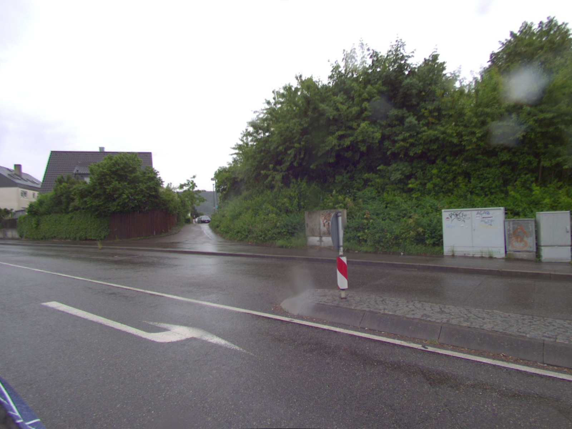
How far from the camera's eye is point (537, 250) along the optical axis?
10.6 meters

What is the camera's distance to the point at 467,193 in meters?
14.3

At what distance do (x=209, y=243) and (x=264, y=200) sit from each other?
12.3ft

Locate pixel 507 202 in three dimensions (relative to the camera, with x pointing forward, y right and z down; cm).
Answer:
(1336, 831, -42)

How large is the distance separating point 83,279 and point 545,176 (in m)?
16.7

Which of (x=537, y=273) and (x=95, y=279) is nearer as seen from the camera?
(x=537, y=273)

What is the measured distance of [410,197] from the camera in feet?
49.7

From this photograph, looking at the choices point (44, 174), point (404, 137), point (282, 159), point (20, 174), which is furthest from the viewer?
point (20, 174)

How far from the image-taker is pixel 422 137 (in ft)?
49.4

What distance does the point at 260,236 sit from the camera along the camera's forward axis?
1738 centimetres

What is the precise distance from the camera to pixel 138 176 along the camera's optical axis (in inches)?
879

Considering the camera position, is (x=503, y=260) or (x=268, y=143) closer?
(x=503, y=260)

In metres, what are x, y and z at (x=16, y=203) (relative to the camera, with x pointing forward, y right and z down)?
(56.27, -42.49, -1.74)

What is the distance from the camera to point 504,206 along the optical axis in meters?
13.2

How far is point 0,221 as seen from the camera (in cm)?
3278

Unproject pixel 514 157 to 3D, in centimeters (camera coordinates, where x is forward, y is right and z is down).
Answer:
(1376, 884, -213)

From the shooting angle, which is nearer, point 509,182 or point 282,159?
point 509,182

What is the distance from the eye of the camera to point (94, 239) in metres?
23.0

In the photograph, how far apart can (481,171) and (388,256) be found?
5.42 metres

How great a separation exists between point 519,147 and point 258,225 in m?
11.7

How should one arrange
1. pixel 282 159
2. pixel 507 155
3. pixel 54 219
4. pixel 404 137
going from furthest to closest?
pixel 54 219, pixel 282 159, pixel 404 137, pixel 507 155

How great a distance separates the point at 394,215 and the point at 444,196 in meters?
2.98

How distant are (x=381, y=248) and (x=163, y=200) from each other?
16.3m
